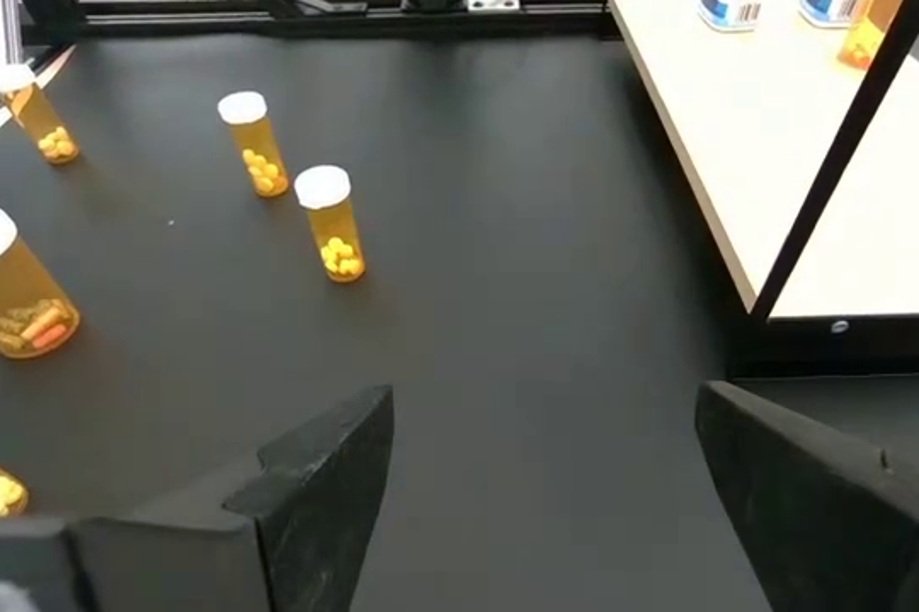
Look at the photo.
A tight bounding box around the small bottle near [14, 85] must grow to also include the white cap near [324, 187]. Which side edge has to be pushed outward, the left or right one?

right

If the gripper drifted off the white cap near [324, 187] and ended up over the small bottle near [14, 85], which way did it drift, left or right?

left

